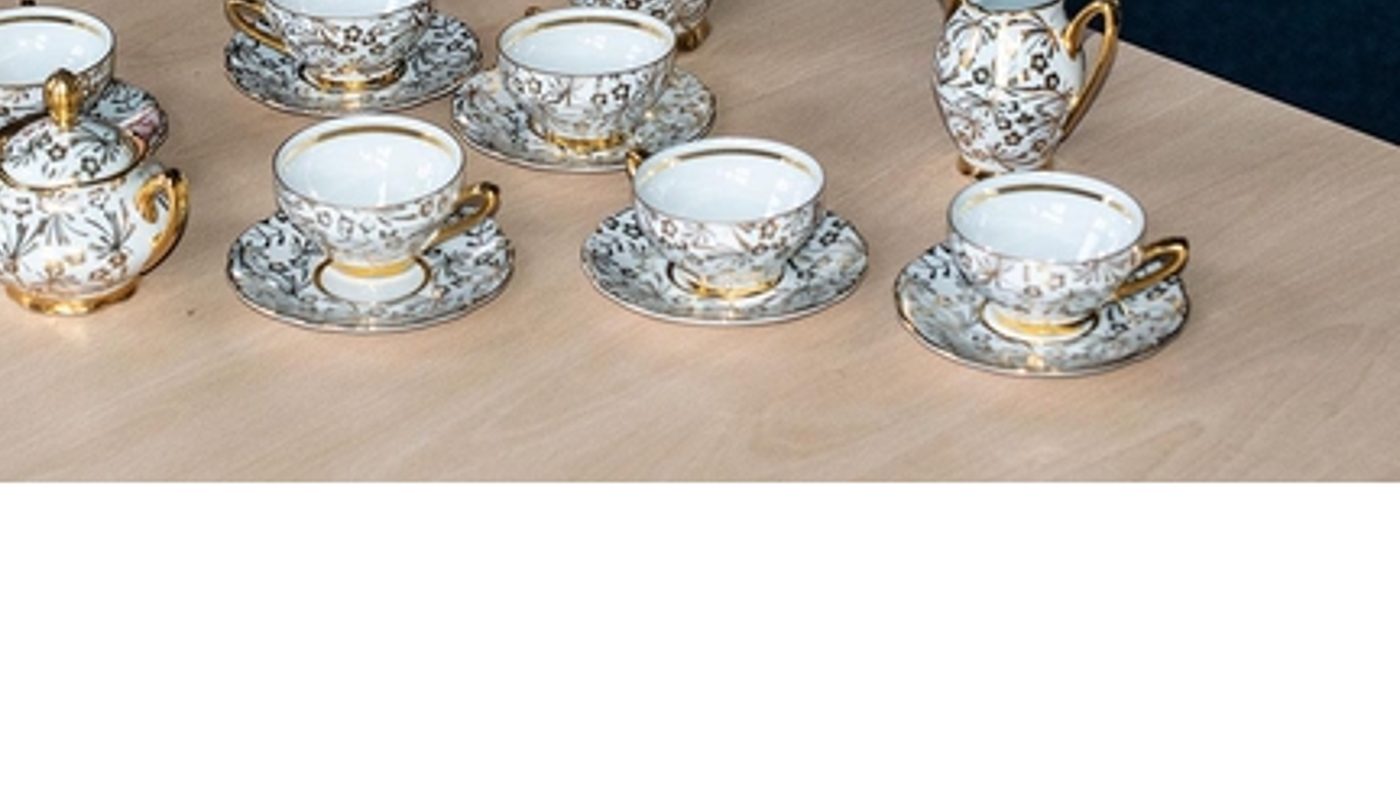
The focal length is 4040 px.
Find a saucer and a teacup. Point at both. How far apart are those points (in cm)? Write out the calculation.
Saucer: pixel (990, 351), depth ≈ 170.9 cm
Teacup: pixel (1054, 250), depth ≈ 175.0 cm
Gap in the image plane ≈ 5.1 cm
Depth gap = 175.0 - 170.9 = 4.1 cm
Straight-line distance = √(gap in the image plane² + depth gap²) = √(5.1² + 4.1²) = 6.5 cm
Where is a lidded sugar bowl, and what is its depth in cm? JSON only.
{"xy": [63, 202], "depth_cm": 173.8}
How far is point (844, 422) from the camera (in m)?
1.673
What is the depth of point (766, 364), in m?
1.714
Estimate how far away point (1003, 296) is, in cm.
170.7
